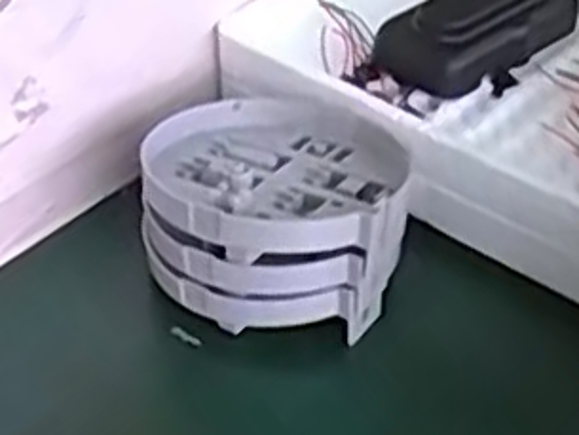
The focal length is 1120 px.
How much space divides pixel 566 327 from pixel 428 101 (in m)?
0.117

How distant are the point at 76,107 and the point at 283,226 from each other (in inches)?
4.75

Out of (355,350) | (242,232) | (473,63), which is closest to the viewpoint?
(242,232)

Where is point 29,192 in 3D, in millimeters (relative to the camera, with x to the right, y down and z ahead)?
(-107, -10, 467)

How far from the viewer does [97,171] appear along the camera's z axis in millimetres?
497

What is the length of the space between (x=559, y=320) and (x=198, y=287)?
0.502 ft

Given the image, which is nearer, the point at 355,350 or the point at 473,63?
the point at 355,350

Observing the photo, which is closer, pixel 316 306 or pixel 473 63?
pixel 316 306

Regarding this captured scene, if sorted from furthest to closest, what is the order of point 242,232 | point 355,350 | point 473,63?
point 473,63 > point 355,350 > point 242,232

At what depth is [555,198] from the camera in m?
0.434

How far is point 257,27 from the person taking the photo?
0.546m

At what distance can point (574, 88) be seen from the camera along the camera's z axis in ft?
1.637

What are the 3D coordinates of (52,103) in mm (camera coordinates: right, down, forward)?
(-96, -46, 458)

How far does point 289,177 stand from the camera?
451mm

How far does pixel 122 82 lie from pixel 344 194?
0.378ft

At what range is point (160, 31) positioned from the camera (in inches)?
19.47

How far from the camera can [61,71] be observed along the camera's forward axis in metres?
0.455

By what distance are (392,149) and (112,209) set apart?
5.28 inches

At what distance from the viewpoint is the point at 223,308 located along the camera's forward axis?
43.1cm

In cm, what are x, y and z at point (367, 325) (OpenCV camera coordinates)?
(3.1, 4.3, 44.2)

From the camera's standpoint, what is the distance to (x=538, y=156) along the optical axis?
0.475 metres

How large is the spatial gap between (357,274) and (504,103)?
130 mm

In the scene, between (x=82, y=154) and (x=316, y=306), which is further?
(x=82, y=154)
